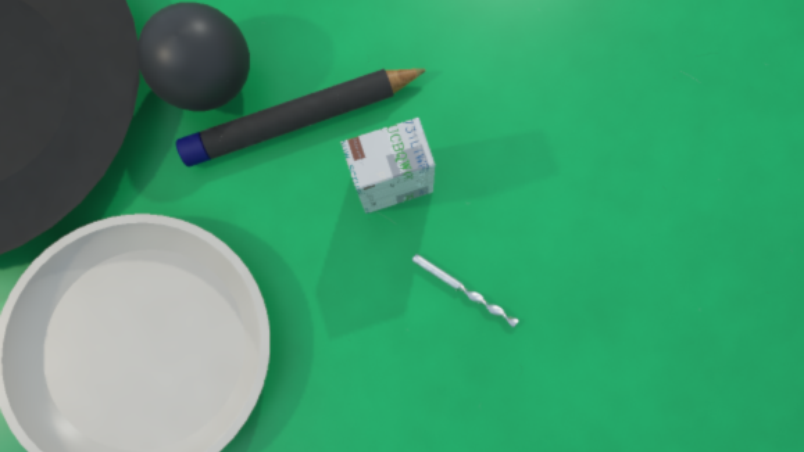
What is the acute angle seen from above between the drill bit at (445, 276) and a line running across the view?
34°

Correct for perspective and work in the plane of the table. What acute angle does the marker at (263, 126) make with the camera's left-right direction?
20°

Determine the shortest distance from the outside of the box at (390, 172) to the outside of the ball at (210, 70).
7cm

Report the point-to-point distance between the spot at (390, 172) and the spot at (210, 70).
11cm

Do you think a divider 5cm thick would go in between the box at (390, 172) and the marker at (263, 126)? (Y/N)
N

